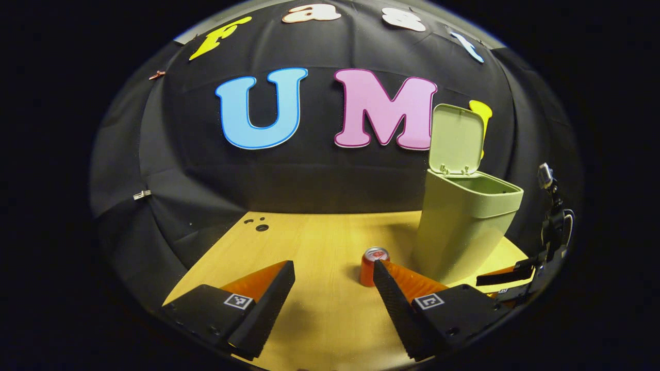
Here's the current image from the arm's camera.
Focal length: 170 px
> Could you estimate how far the spot at (246, 99) is from the camera? [inches] Reply in plain English.
Seen from the camera, the spot at (246, 99) lies at a depth of 16.2 inches.
> please estimate depth for the red pop can at pixel (369, 264)
[inches] Reply in plain English.
The estimated depth of the red pop can at pixel (369, 264) from the camera is 11.6 inches.
> Guess how far the wooden table at pixel (319, 242) is from the lens. [inches] Reply in plain English.
Relative to the camera, the wooden table at pixel (319, 242) sits at a depth of 20.6 inches.
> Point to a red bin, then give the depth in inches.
I can't answer that: there isn't a red bin in the photo.
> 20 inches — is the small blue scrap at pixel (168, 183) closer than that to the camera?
No small blue scrap in view, so I can't say.
